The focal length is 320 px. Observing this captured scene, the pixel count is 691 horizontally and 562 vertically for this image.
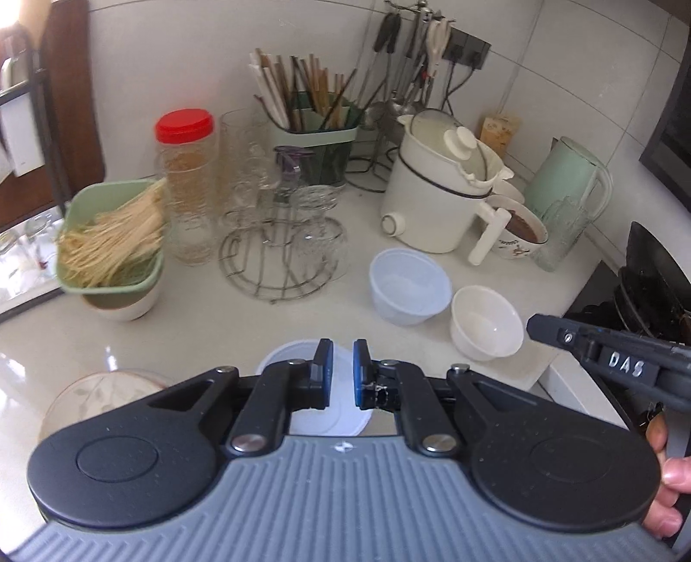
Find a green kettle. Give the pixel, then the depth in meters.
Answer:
[565, 174], 0.606 meters

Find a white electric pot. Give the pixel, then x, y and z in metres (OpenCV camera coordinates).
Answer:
[431, 194], at (0.130, -0.116, 0.472)

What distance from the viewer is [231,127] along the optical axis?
44.9 centimetres

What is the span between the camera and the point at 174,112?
0.408m

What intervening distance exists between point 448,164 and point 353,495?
45.4 cm

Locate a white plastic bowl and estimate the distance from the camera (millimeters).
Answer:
(343, 405), 334 millimeters

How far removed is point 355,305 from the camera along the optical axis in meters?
0.445

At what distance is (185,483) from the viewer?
0.142 ft

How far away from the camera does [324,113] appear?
48.3cm

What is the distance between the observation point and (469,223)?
0.517 meters

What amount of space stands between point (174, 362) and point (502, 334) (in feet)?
1.463

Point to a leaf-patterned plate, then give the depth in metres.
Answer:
(98,392), 0.239 metres

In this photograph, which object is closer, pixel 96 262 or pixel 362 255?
pixel 96 262

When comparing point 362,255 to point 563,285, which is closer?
point 362,255

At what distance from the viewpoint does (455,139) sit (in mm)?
462

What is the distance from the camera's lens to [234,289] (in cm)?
41.8

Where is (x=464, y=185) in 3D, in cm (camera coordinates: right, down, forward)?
(17.5, -12.7, 44.8)

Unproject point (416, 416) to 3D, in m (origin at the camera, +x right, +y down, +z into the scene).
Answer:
(0.017, 0.034, 0.070)

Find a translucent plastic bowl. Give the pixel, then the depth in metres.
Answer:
(408, 285), 0.491 metres

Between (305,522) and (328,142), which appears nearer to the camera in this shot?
(305,522)

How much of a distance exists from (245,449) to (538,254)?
0.710 metres

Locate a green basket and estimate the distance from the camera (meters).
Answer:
(112, 242), 0.272 meters

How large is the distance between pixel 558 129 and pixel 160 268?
3.559ft
